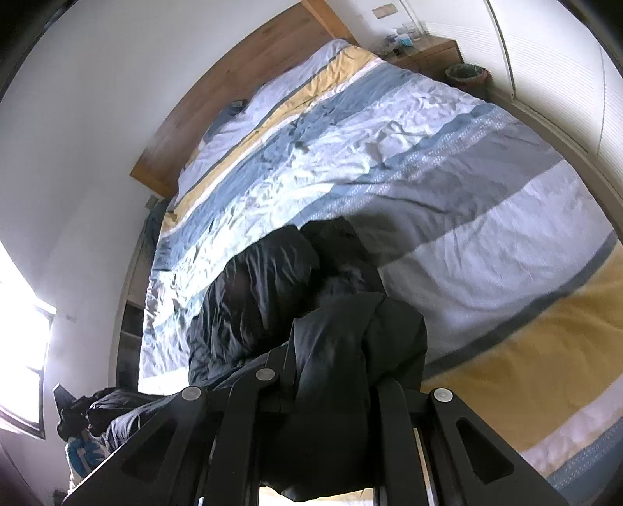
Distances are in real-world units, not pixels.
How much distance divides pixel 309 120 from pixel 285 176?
332 millimetres

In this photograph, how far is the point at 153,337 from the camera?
87.8 centimetres

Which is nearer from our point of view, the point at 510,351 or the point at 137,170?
the point at 510,351

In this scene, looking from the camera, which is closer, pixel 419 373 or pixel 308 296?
pixel 419 373

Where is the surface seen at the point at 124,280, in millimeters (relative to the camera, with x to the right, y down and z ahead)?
(-1536, 118, 1443)

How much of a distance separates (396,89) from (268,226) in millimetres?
632

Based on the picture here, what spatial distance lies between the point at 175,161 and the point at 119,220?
771 mm

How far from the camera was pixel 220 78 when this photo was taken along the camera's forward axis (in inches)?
41.67

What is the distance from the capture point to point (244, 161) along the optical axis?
1035 millimetres

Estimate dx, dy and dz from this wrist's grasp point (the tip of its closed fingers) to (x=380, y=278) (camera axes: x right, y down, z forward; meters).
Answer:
(0.101, -0.016, 0.249)

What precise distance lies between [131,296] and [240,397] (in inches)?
79.67

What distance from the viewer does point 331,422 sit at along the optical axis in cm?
6.6

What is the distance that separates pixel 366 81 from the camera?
75.4 cm

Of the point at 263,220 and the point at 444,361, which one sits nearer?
the point at 444,361

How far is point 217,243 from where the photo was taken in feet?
2.733

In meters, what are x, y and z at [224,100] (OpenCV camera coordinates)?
(-0.598, -1.058, 1.181)

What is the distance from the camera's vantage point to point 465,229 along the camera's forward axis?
1.106 feet

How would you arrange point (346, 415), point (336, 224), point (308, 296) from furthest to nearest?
point (336, 224) → point (308, 296) → point (346, 415)

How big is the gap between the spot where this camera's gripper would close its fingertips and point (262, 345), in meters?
0.250

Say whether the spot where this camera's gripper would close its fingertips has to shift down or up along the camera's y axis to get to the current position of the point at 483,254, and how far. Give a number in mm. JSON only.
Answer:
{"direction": "up", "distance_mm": 53}

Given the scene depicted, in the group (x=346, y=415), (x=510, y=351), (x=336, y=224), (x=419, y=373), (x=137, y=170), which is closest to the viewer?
(x=346, y=415)

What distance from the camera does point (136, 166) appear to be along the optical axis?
133.8 centimetres

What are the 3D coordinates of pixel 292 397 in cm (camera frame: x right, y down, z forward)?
(-0.9, 4.8, 7.8)

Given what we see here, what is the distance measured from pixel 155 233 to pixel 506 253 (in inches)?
80.97

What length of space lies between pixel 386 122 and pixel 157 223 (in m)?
1.755

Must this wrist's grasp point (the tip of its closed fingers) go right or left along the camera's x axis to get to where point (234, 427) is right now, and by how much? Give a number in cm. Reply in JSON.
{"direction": "left", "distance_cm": 2.5}

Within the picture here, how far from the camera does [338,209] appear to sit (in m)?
0.525
